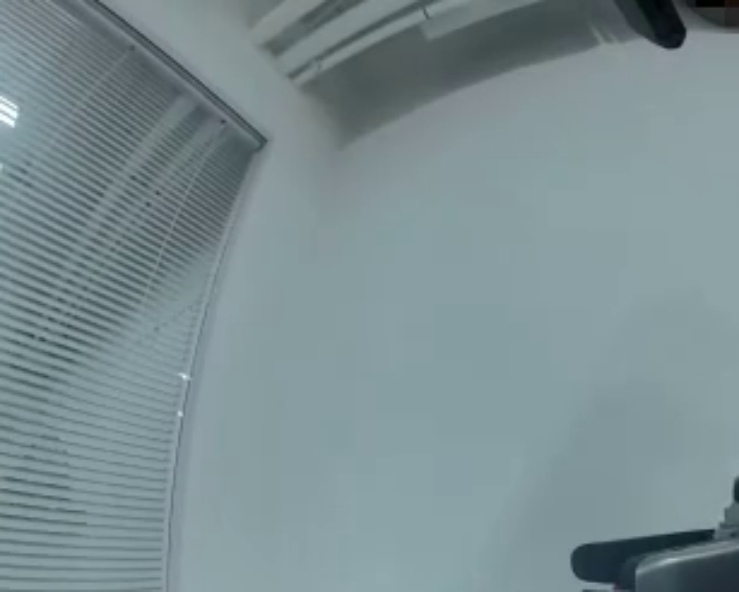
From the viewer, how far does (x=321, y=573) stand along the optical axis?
0.782 m

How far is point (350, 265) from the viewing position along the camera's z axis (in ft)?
4.227

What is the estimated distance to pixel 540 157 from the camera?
0.996m

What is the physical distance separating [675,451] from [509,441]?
1.068 ft

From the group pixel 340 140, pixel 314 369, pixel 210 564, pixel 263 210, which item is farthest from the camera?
pixel 340 140

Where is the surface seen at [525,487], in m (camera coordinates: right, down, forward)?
(0.290, 0.356, 0.575)

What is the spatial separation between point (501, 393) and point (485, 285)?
291 millimetres

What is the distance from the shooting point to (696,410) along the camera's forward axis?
444 millimetres

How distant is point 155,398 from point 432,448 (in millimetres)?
705

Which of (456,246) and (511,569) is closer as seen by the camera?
(511,569)

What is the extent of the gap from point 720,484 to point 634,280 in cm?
44.7

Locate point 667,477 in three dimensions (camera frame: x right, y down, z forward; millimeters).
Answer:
(497, 279, 418)

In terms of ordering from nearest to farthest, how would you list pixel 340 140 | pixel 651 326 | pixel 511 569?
pixel 511 569 < pixel 651 326 < pixel 340 140

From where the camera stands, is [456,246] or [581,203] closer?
[581,203]

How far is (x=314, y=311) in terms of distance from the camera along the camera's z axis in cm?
130.1

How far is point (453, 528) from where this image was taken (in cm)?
62.6

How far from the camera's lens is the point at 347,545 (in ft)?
2.534

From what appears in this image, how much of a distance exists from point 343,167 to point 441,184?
0.637 meters

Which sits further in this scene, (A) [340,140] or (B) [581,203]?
(A) [340,140]

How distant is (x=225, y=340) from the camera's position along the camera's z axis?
107.7 centimetres

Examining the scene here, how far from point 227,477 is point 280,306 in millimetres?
578

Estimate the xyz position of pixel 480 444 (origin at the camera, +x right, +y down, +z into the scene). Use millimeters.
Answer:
(224, 303, 686)

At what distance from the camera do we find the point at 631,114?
0.882 m
